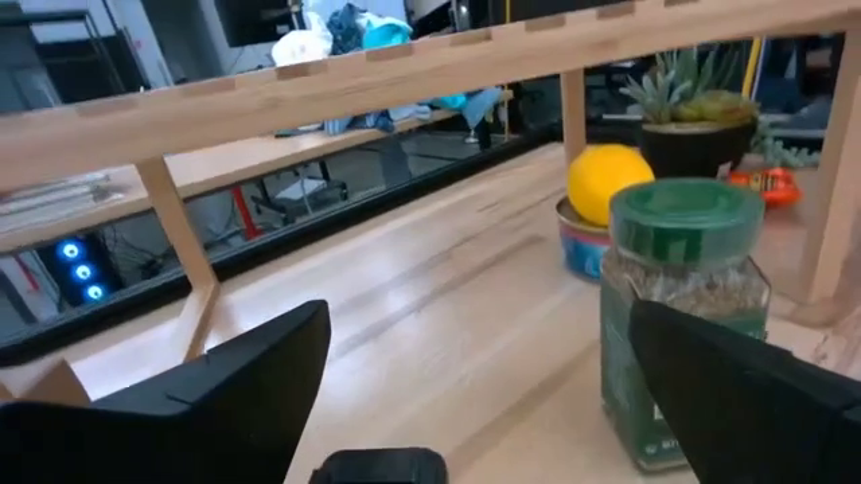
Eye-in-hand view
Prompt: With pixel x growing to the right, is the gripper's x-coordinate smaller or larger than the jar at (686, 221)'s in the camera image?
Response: smaller

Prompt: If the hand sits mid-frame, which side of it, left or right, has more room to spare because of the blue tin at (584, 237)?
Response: left

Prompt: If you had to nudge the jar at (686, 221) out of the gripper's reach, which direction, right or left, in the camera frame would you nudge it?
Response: right

